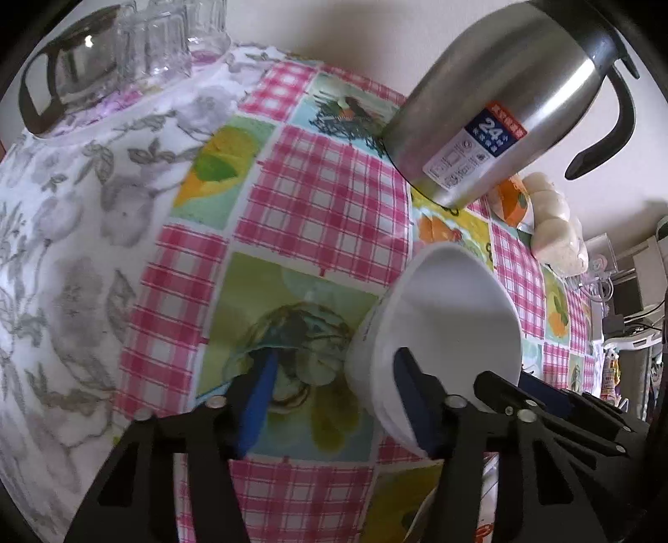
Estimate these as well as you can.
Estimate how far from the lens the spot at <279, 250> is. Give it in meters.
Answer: 0.157 metres
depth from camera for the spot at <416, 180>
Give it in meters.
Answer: 0.214 metres
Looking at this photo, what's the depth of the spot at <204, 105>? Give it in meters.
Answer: 0.166 metres
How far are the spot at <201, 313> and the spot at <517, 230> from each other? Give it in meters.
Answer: 0.367 metres
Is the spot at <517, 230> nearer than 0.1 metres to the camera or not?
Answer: no
